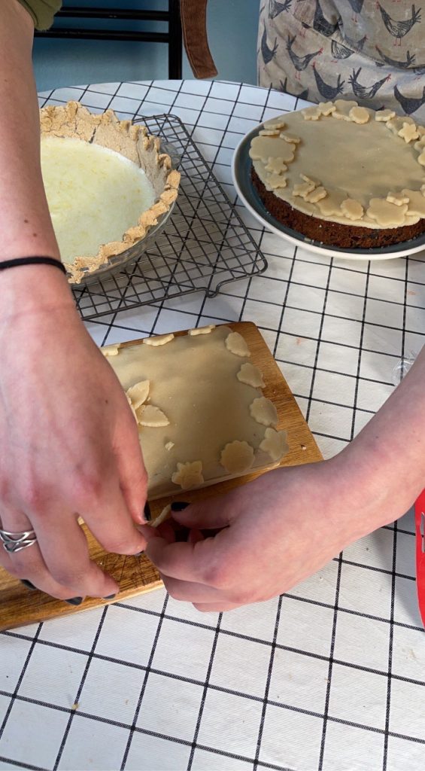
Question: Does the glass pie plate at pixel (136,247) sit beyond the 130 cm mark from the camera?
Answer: no

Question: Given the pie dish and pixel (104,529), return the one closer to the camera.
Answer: pixel (104,529)

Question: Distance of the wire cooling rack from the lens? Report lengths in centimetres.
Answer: 99.2

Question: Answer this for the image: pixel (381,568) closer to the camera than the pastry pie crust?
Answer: yes

